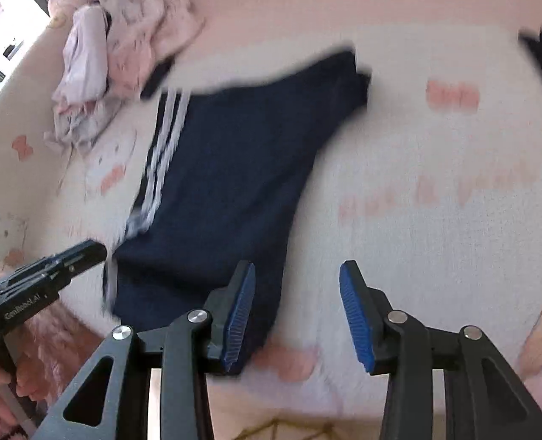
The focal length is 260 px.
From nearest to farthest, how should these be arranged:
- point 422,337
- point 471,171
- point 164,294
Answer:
point 422,337, point 471,171, point 164,294

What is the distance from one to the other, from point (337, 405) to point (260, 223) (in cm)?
14.8

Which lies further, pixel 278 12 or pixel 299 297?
pixel 278 12

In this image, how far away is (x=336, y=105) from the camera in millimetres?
195

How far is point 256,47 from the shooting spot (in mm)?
294

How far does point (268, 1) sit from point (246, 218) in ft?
1.236

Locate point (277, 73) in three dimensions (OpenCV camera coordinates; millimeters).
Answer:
(5, -164, 260)

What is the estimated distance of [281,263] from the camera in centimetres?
19.0

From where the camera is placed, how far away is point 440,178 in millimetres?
162

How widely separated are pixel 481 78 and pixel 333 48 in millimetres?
165

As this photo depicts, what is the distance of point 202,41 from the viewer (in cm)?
35.1

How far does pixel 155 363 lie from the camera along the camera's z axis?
71mm

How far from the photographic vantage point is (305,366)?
162 mm

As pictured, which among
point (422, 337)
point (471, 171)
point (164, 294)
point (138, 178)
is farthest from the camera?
point (138, 178)

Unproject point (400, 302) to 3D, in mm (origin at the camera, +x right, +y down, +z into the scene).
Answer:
(84, 56, 151)

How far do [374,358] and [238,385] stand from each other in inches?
6.01

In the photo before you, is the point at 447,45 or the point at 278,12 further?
the point at 278,12

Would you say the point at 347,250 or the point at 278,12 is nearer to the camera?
the point at 347,250

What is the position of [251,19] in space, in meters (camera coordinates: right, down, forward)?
(-0.039, -0.314, 0.324)

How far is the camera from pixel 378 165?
0.608 ft

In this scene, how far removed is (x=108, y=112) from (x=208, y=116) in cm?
27.9

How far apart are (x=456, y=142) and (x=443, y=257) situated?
9.5 centimetres

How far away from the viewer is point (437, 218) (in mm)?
156
